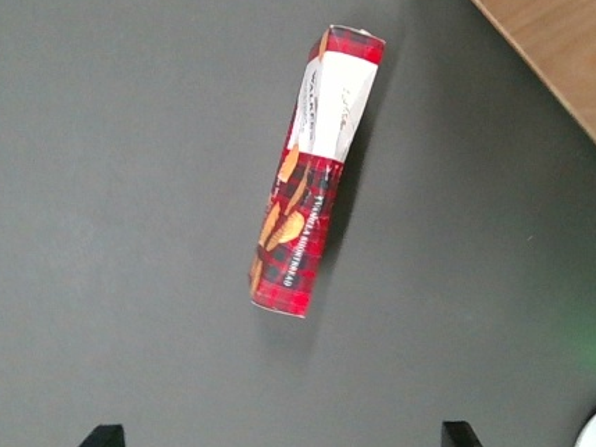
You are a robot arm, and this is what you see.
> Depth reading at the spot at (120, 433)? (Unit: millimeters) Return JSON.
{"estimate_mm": 147}
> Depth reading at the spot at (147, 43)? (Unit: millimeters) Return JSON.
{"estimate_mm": 466}
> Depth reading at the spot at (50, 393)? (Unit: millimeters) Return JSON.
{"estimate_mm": 498}
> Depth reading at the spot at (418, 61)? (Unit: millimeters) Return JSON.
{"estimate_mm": 487}
